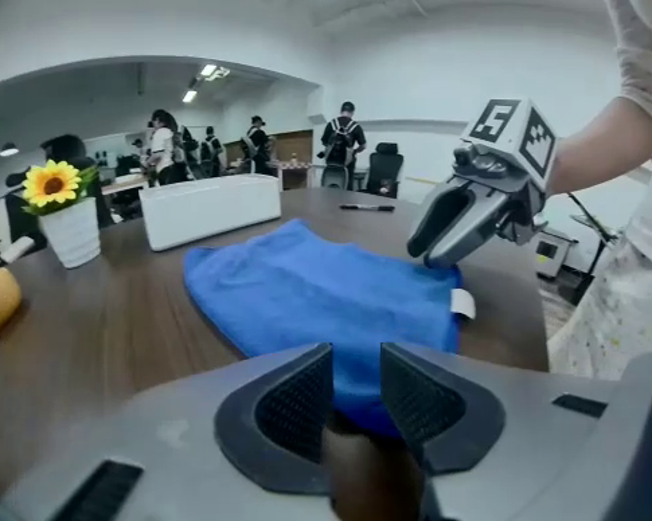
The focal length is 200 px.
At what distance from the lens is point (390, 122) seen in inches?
94.21

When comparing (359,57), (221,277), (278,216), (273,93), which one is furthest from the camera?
(273,93)

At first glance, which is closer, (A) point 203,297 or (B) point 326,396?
(B) point 326,396

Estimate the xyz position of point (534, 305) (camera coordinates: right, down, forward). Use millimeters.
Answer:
(236, 58, 162)

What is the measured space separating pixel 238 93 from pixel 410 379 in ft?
19.746

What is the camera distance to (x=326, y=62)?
8.033 feet

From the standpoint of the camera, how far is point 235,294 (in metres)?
0.195

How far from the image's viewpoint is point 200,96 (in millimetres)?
3841

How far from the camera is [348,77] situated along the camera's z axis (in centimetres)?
241.3

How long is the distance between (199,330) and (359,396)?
13.6cm

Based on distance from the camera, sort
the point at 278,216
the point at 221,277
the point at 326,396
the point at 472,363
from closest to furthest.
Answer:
the point at 472,363 < the point at 326,396 < the point at 221,277 < the point at 278,216

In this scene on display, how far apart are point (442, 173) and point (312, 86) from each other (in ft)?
8.307

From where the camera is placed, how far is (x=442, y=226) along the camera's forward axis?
214mm

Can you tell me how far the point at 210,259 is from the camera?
24.8 centimetres

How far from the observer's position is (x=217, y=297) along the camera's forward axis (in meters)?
0.191

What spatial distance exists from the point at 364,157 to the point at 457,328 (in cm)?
322.4

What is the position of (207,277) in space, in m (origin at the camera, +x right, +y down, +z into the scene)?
(-0.136, 0.020, 0.221)

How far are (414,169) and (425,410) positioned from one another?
115.53 inches

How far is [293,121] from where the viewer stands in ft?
11.132

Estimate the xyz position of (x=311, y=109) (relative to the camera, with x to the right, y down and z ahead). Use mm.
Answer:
(-315, -2558, 2948)

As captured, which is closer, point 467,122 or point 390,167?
point 467,122

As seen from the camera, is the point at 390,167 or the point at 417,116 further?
the point at 390,167

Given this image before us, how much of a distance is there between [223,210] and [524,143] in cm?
42.5
